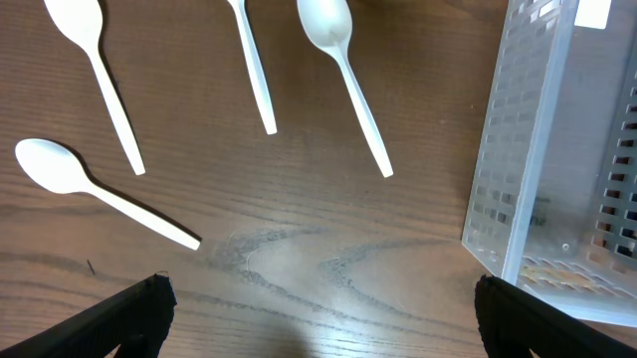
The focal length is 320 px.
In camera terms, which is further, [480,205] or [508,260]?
[480,205]

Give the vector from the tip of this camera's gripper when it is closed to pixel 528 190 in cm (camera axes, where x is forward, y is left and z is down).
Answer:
(8.8, -11.9, -2.8)

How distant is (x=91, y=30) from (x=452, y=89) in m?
0.291

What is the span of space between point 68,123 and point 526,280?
1.205ft

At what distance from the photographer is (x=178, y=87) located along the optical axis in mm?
259

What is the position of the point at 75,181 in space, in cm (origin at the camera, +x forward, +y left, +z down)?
(26.5, 20.3, 0.1)

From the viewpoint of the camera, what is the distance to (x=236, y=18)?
0.253 metres

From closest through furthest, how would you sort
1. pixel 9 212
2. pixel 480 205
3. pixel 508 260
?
1. pixel 508 260
2. pixel 480 205
3. pixel 9 212

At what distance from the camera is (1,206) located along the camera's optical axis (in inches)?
10.55

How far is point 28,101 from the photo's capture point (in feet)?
0.848

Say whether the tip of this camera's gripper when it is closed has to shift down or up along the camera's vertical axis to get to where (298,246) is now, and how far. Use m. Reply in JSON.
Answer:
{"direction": "down", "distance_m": 0.022}

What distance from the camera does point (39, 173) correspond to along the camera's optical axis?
0.866 ft

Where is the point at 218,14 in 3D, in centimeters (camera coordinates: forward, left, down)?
(25.3, 8.1, -13.1)

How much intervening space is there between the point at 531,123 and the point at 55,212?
1.181 feet

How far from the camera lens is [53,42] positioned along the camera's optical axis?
25.4 cm

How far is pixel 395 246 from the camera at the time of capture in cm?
27.5

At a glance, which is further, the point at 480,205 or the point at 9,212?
the point at 9,212

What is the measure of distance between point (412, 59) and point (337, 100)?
0.225 ft

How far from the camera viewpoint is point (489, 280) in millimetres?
89

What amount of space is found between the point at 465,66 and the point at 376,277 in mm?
190

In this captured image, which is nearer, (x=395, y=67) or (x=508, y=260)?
(x=508, y=260)

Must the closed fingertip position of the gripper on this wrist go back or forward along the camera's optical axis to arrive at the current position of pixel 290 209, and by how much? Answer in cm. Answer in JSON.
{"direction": "forward", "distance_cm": 17.5}

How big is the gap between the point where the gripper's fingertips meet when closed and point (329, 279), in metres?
0.190

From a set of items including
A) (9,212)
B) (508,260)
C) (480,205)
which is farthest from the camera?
(9,212)

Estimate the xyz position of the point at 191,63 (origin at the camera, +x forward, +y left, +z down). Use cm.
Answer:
(25.7, 10.3, -9.3)

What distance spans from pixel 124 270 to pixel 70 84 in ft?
0.525

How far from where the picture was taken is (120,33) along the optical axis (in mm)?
254
